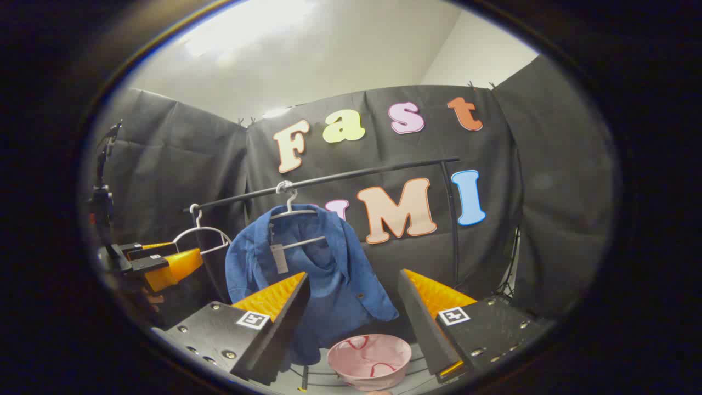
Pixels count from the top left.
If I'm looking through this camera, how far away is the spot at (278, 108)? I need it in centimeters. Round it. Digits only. 109
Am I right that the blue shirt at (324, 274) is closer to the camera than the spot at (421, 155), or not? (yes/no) Yes
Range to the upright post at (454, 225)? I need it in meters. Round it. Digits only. 0.44
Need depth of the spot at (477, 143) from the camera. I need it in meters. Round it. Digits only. 0.74
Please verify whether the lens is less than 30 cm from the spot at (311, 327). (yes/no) No
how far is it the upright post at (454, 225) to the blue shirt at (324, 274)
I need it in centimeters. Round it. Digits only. 43
